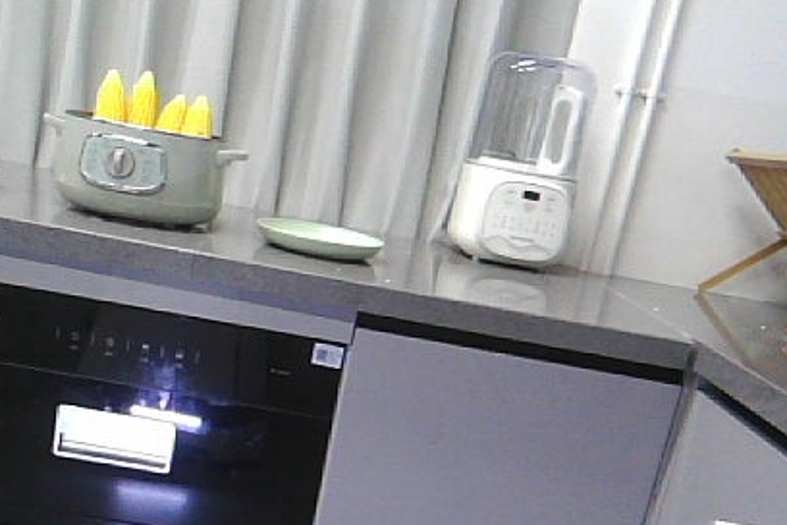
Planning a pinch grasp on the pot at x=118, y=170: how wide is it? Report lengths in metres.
The pot at x=118, y=170: about 0.13 metres.
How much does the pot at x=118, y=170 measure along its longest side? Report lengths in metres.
Maybe 0.24 metres.
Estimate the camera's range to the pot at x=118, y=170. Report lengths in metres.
That's 1.32 metres.
